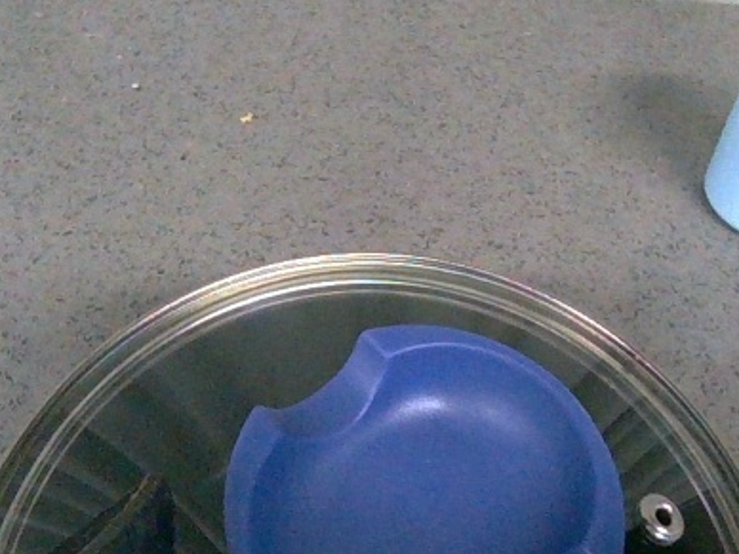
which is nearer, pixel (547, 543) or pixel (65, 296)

pixel (547, 543)

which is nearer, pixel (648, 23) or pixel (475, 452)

pixel (475, 452)

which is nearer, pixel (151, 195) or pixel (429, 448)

pixel (429, 448)

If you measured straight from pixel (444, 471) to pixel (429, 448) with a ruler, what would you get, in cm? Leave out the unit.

0.4

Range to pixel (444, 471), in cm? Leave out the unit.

11.6

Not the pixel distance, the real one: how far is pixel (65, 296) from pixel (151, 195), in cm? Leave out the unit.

6.0

